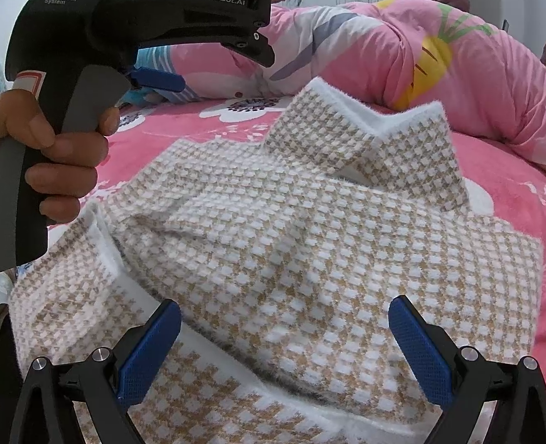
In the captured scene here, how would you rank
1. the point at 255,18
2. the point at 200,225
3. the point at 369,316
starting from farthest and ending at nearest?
the point at 200,225 → the point at 369,316 → the point at 255,18

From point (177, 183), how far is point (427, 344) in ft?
0.82

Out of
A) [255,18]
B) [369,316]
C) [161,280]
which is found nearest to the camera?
[255,18]

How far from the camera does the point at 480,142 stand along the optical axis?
1.144ft

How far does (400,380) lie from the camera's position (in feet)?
0.32

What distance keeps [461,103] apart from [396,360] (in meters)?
0.48

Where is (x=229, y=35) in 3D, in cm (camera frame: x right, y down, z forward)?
(-2.4, -10.1, 11.0)

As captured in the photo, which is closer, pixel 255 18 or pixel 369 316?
pixel 255 18

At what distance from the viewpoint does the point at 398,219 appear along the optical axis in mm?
174

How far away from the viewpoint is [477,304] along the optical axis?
0.371 feet

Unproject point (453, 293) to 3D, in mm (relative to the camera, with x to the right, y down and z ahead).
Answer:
(111, 43, 124)

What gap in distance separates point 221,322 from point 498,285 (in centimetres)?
17.8

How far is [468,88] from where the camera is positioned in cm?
32.3

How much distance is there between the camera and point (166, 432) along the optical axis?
0.10 metres

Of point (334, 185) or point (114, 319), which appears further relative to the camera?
point (334, 185)

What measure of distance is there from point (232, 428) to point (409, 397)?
0.298 feet

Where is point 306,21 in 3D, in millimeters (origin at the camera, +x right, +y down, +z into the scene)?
(67, -430, 418)

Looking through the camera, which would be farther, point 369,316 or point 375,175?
point 375,175

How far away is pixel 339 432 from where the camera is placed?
88 millimetres

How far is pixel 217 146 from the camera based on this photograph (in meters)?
0.30

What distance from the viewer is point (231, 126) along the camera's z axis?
458mm

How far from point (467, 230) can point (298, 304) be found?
0.14m
